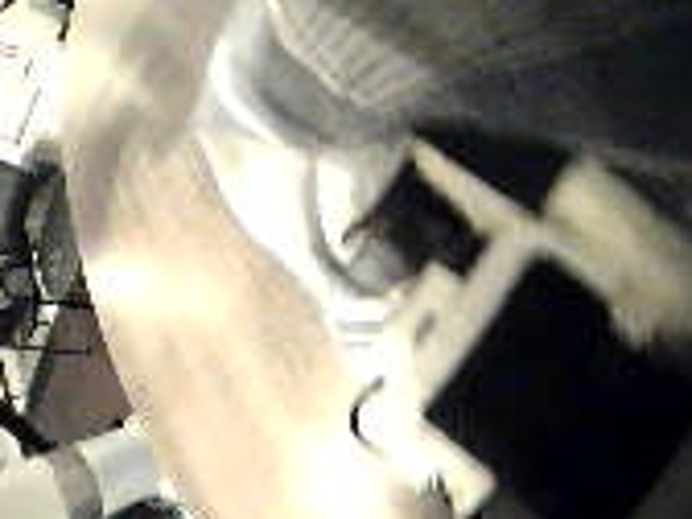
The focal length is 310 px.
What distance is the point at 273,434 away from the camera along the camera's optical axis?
175 mm

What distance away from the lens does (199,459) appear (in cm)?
19.4

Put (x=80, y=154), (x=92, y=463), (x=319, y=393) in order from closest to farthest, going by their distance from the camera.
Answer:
(x=319, y=393), (x=92, y=463), (x=80, y=154)

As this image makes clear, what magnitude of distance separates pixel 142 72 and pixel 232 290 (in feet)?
0.946

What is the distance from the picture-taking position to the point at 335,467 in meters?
0.158

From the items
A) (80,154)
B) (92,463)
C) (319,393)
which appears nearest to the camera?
(319,393)

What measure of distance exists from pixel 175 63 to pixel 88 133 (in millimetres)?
170

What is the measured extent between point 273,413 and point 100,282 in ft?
0.779

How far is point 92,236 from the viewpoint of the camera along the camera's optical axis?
27.7 centimetres

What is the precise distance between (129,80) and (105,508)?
490 millimetres

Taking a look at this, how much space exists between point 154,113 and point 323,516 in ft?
1.201

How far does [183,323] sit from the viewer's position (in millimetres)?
212

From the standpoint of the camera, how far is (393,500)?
143mm

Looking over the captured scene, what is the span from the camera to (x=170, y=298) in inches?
8.64

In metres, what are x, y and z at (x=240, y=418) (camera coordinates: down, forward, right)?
(0.106, 0.185, -0.071)

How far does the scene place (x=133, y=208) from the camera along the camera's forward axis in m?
0.250

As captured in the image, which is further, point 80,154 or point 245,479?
point 80,154

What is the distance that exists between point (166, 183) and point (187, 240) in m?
0.060

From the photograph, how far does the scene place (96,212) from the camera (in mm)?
277

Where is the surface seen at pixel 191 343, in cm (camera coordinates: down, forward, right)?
(5.9, 20.7, -11.5)

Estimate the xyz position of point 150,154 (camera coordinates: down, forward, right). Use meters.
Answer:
(-0.104, 0.249, -0.171)

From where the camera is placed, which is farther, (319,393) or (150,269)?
(150,269)

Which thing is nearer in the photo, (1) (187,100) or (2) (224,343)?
(2) (224,343)
